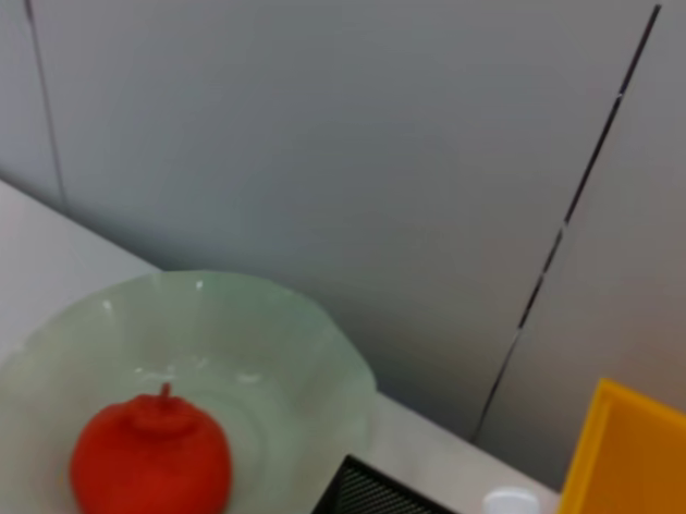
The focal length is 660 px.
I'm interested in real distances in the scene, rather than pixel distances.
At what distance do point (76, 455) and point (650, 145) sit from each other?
34.1cm

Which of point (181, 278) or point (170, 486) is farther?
point (181, 278)

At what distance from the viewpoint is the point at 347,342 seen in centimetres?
42.1

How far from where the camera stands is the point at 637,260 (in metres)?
0.38

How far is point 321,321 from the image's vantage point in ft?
1.43

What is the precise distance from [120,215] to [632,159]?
1.306 feet

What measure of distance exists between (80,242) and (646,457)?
1.450 ft

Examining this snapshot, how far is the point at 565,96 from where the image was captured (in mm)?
342

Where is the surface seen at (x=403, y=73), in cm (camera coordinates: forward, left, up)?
(37.3, -3.4, 10.4)

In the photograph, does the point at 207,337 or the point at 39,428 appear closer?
the point at 39,428

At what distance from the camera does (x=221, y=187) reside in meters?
0.48

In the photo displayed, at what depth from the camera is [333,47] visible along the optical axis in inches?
15.06

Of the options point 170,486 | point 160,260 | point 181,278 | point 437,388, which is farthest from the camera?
point 160,260

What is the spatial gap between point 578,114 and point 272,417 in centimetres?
26.2

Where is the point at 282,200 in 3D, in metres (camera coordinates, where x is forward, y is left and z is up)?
(0.468, 0.043, 0.040)

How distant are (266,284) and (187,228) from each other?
0.11 meters

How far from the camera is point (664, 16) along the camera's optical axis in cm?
30.3

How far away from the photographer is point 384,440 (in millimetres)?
436

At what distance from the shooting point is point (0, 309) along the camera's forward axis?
1.591ft

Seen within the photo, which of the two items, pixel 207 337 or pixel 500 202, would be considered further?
pixel 207 337

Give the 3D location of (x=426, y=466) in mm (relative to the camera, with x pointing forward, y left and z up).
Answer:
(425, -54, -135)

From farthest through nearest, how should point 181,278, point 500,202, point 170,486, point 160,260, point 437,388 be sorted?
point 160,260, point 437,388, point 181,278, point 500,202, point 170,486

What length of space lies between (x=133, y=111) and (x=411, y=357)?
10.77 inches
